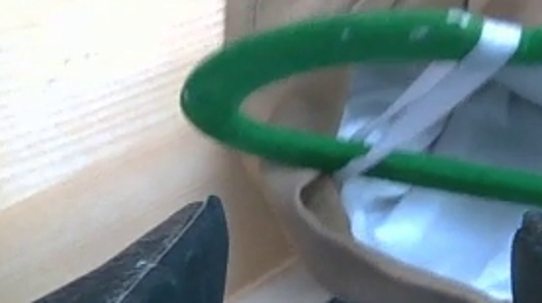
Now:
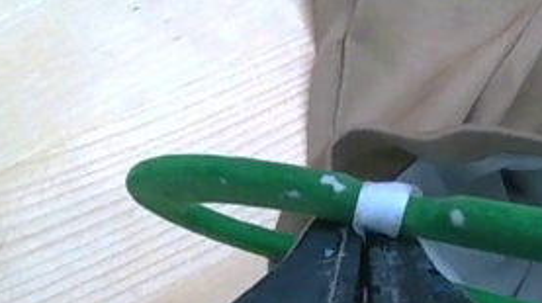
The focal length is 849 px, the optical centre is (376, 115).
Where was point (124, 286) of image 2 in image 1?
[168, 100]
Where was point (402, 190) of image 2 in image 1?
moved
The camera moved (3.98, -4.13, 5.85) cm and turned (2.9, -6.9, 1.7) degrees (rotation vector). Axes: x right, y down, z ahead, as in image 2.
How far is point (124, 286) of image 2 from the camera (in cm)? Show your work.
Match in image 1: (168, 100)
Lens distortion: small
Without the rotation = (168, 100) rotated by (-2.9, 6.9, -1.7) degrees = (274, 147)
Shift in x = 274 - 124 = 150 px
Pixels from centre = 274 - 376 = -102 px
Depth = (focal length * move right - pixels from centre * move ahead) / shift = (849 * 3.98 - (-102) * 5.85) / 150 = (3379.02 - (-596.7)) / 150 = 3975.72 / 150 = 26.5 cm
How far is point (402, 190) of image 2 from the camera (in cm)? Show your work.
Match in image 1: it moved, so can't triangulate
Estimated depth: about 12.2 cm
